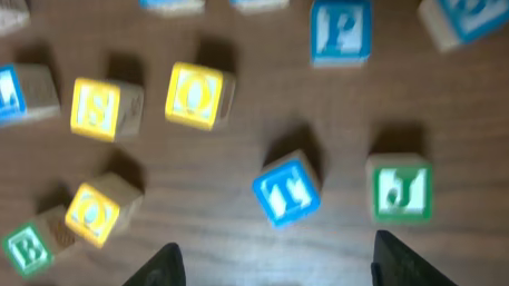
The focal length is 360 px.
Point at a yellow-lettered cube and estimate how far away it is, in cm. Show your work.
Location: (107, 108)
Edge pixels: (103, 139), (110, 81)
Apparent size = sqrt((110 - 103)^2 + (139 - 81)^2) = 58 px
Actual size: about 3.4 cm
Distance = focal length * actual size / apparent size = 360 * 3.4 / 58 = 21.1 cm
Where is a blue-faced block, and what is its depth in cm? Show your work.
Location: (285, 187)
Edge pixels: (274, 164), (303, 217)
Apparent size = sqrt((303 - 274)^2 + (217 - 164)^2) = 60 px
Actual size: about 3.3 cm
Distance = focal length * actual size / apparent size = 360 * 3.3 / 60 = 19.8 cm
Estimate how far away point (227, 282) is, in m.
0.246
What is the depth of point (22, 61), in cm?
25.1
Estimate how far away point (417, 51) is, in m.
0.208
